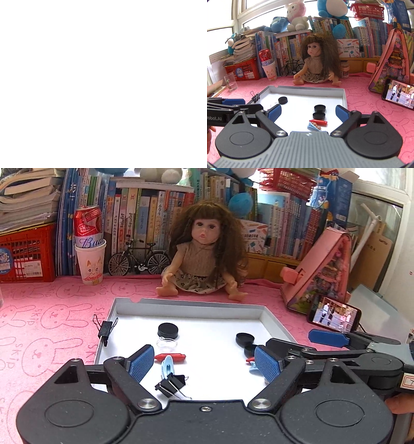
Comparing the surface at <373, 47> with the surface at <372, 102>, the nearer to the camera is the surface at <372, 102>.
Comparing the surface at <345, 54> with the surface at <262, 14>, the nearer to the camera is the surface at <345, 54>.
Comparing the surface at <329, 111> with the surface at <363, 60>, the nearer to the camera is the surface at <329, 111>.
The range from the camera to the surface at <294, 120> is 24.6 cm.
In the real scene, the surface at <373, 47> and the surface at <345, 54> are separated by 17.8 cm, point to point.
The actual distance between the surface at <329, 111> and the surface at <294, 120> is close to 10.3 cm.
